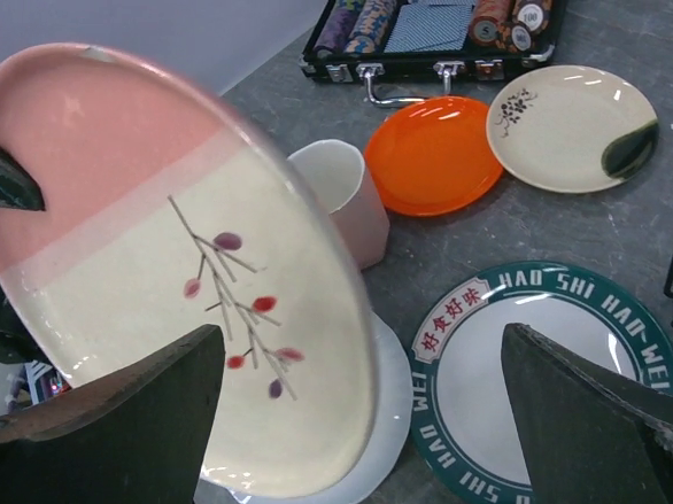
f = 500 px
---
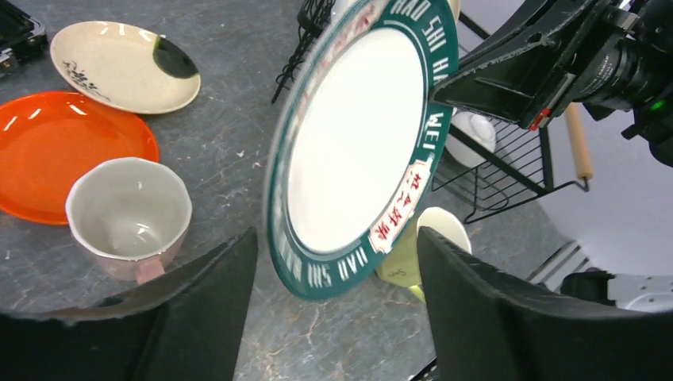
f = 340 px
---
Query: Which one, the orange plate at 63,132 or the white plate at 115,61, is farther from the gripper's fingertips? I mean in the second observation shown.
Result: The white plate.
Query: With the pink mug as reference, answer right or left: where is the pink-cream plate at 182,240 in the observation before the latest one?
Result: Left.
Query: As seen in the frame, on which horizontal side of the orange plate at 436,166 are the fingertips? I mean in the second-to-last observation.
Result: Left.
